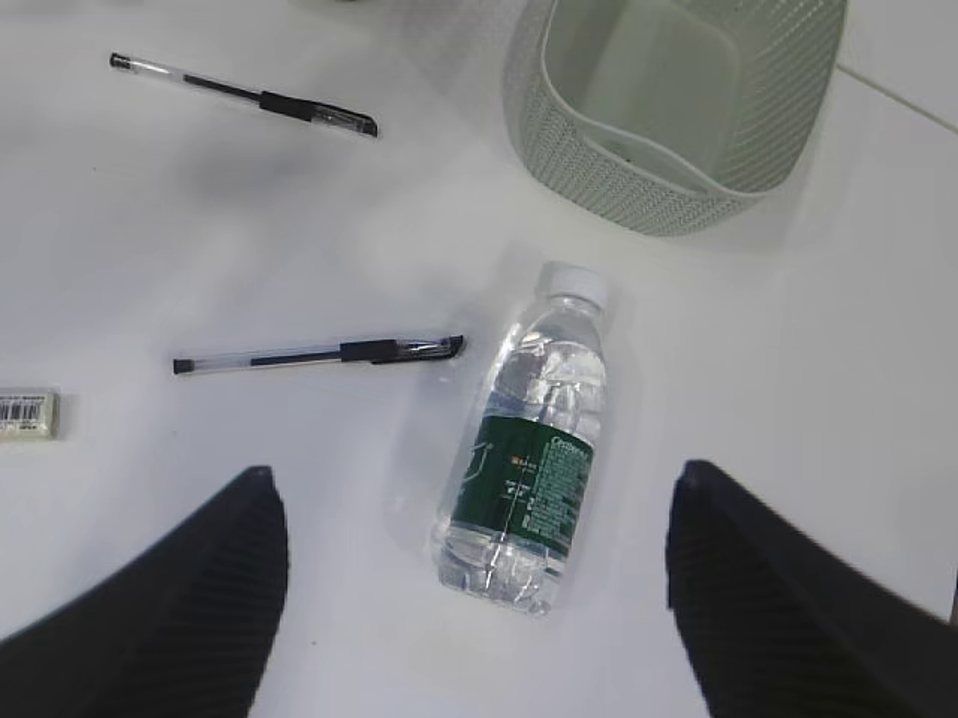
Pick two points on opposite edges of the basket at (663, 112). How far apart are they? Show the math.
True span ~ 17.9 cm
Edges: (508, 118), (816, 118)
Apparent span = 816 - 508 = 308 px
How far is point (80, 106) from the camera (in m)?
0.406
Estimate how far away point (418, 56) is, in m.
0.466
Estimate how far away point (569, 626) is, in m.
0.383
